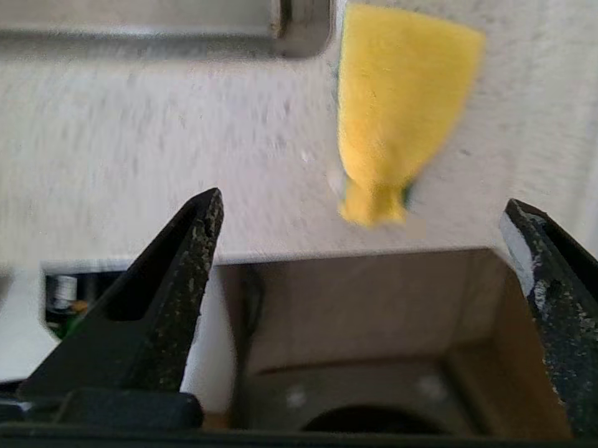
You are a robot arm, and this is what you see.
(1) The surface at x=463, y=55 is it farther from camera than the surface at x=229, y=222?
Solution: no
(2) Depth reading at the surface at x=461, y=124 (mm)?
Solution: 210 millimeters
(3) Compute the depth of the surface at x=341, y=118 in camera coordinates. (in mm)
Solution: 194 millimeters
